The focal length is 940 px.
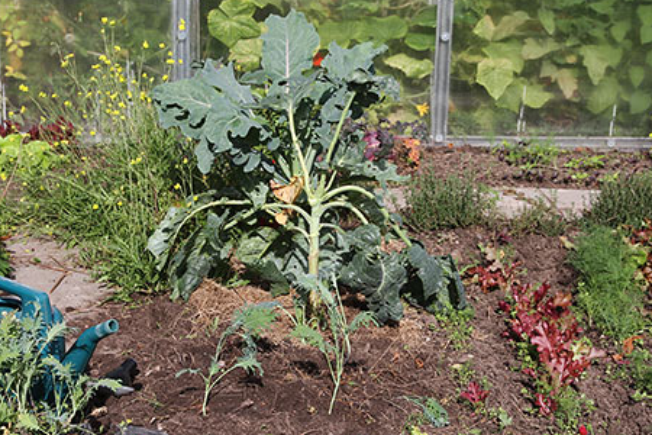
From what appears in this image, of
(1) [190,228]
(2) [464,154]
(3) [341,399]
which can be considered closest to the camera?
(3) [341,399]

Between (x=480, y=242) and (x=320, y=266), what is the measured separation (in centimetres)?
143

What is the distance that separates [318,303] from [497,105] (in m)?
4.26

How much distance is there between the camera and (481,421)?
3.71 m

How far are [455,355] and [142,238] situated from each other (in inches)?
67.0

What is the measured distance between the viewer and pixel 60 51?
751cm

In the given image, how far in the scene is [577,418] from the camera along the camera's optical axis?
3.75 meters

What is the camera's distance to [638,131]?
8.18 meters

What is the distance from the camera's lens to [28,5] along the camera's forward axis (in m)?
7.53

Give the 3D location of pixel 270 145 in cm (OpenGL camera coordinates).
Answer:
(-26, 33, -428)

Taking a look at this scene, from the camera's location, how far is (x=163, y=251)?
453cm

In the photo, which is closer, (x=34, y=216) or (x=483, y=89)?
(x=34, y=216)

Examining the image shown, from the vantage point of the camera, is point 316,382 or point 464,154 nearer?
point 316,382

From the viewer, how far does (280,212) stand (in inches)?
172

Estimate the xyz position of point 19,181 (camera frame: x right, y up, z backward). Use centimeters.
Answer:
(-207, 24, -628)

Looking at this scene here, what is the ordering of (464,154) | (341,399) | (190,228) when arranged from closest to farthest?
(341,399) → (190,228) → (464,154)

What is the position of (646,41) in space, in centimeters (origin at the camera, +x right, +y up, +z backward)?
(272, 149, -795)

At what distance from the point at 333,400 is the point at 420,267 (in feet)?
3.13

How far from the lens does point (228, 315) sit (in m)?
4.42

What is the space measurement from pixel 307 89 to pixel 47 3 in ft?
13.4

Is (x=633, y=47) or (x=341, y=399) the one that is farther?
(x=633, y=47)

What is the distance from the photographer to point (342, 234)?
428 centimetres

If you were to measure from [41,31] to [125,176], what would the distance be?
110 inches
